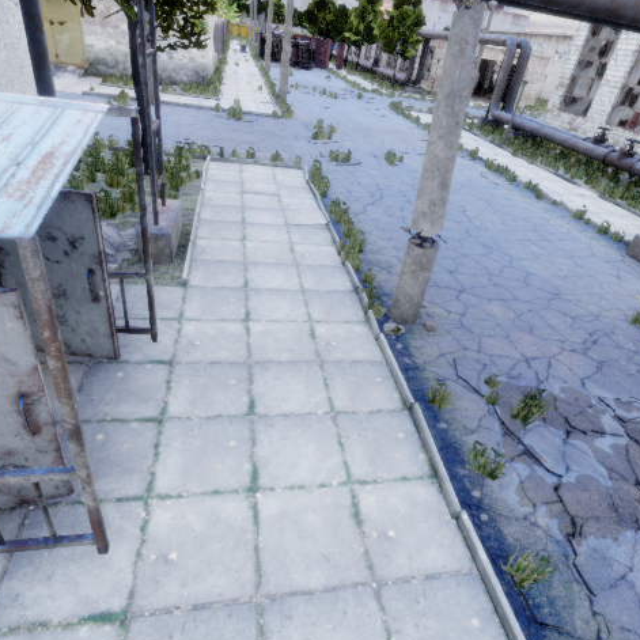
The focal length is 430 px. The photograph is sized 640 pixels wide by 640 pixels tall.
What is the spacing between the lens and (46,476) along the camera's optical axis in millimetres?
3147

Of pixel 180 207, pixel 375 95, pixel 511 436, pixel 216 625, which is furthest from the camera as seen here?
pixel 375 95

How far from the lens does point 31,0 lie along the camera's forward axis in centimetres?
651

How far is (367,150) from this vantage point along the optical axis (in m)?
18.3

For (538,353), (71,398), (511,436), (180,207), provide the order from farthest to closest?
(180,207) → (538,353) → (511,436) → (71,398)

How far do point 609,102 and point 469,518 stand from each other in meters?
28.6

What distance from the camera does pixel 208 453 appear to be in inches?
187

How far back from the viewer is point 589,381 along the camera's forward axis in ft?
22.0

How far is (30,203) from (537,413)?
5.78 metres

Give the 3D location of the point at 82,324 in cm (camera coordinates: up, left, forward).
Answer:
(-4, 285, 530)

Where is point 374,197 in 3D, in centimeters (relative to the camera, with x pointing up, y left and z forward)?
(370, -165, 1297)

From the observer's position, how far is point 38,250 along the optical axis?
7.41 feet

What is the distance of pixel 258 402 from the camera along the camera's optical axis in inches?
215

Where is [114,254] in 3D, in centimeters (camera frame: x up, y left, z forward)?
(121, 375, 802)

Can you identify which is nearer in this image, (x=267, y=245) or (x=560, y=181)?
(x=267, y=245)

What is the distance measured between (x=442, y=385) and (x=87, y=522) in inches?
162

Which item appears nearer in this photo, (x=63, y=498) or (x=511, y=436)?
(x=63, y=498)

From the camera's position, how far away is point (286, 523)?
13.8 ft

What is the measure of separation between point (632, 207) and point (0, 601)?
2000 cm

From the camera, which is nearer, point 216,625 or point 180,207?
point 216,625

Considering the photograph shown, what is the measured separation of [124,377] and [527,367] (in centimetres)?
587

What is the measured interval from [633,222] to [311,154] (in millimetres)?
11632

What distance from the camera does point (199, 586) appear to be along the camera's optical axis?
367cm
